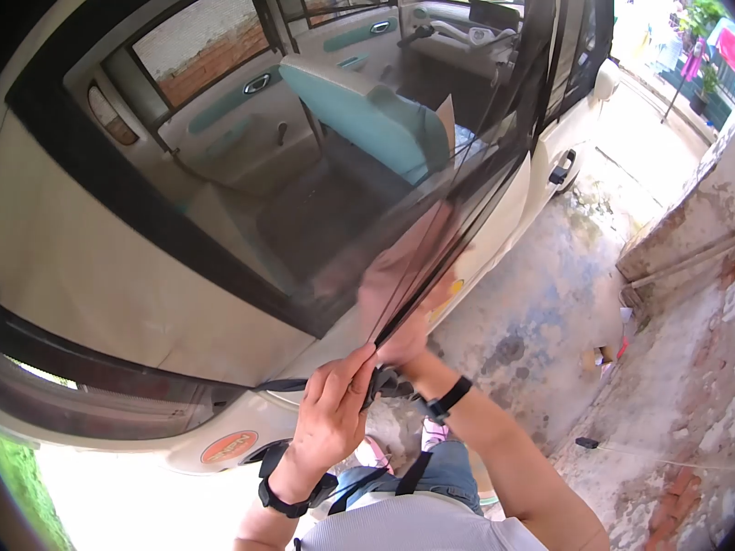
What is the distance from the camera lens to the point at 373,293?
14.71 inches

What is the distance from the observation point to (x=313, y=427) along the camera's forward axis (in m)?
0.258

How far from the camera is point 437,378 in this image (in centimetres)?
38.3

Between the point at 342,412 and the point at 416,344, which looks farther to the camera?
the point at 416,344

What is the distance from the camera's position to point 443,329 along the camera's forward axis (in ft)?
4.309

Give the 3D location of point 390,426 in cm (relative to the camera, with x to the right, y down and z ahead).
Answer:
(9.6, 68.6, 115.2)

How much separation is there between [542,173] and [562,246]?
99.8cm

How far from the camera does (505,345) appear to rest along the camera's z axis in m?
1.186

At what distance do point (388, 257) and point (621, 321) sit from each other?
1.509 metres

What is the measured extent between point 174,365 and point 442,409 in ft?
1.247

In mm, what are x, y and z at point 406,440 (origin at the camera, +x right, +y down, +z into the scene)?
(165, 743, 1113)

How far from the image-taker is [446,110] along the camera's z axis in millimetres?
751

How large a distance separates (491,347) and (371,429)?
67.7 centimetres

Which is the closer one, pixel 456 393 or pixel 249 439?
pixel 456 393

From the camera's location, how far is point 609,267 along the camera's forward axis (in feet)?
3.811

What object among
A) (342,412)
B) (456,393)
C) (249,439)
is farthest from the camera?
(249,439)

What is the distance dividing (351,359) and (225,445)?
325mm

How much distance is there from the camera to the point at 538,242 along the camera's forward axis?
1.341 m

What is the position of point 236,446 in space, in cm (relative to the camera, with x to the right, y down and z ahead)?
(-23.6, 30.1, 39.5)

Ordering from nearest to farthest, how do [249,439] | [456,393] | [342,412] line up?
[342,412] → [456,393] → [249,439]

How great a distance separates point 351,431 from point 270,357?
0.164 m

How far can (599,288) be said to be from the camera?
1145 mm
